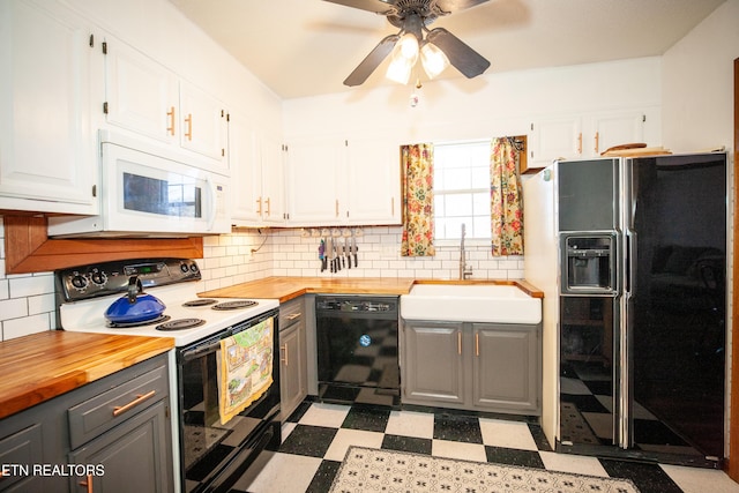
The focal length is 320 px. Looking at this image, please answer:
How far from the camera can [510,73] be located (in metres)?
2.54

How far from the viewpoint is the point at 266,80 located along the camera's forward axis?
260 cm

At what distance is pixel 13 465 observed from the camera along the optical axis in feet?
2.62

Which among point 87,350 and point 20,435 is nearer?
point 20,435

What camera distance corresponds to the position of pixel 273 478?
67.9 inches

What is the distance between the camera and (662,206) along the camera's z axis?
175cm

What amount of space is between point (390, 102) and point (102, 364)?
8.52 feet

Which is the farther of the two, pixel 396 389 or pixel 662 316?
pixel 396 389

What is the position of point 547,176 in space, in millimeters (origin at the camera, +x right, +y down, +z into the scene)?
(1126, -444, 1996)

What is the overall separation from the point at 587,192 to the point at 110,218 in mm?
2377

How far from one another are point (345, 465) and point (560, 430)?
1.28m

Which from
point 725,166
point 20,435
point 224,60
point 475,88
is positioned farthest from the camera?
point 475,88

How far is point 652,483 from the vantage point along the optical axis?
1.65 m

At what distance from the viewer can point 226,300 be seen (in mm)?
2027

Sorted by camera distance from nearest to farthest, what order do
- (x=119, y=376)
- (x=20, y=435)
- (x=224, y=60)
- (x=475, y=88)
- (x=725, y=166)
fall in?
1. (x=20, y=435)
2. (x=119, y=376)
3. (x=725, y=166)
4. (x=224, y=60)
5. (x=475, y=88)

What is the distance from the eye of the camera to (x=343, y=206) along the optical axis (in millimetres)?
2787

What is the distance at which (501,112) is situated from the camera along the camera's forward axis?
258 cm

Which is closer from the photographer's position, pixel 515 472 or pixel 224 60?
pixel 515 472

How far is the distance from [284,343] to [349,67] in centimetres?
208

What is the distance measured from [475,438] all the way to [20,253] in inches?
100

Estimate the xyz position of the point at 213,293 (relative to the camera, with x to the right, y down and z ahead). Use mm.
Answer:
(-1120, 339, 2266)

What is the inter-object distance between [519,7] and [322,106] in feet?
5.51

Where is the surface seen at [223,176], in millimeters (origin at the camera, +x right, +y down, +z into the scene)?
(-884, -426, 1914)
